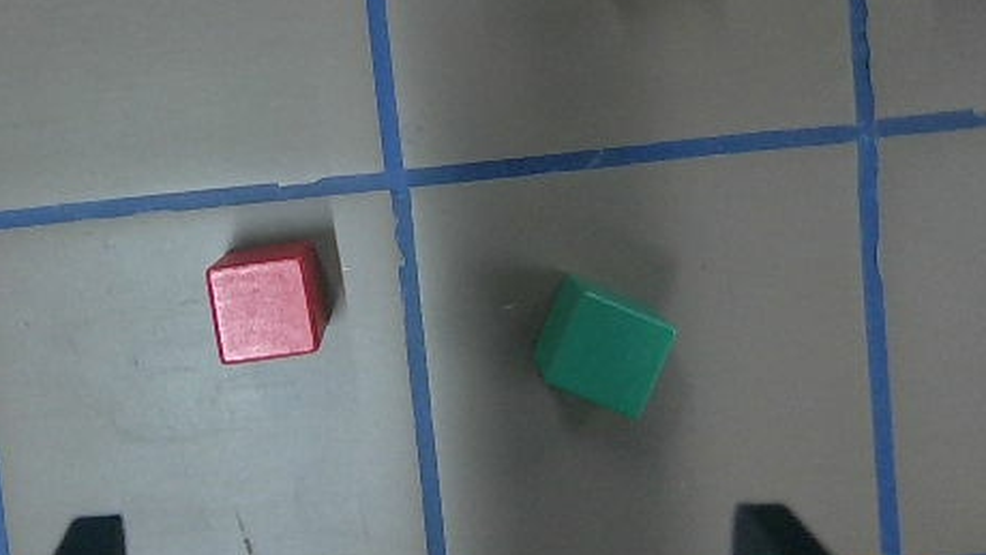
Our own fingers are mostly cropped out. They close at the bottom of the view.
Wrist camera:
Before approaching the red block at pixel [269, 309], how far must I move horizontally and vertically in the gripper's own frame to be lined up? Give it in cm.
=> left by 4.9 / down by 4.0
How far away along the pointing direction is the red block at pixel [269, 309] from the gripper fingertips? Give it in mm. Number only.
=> 311
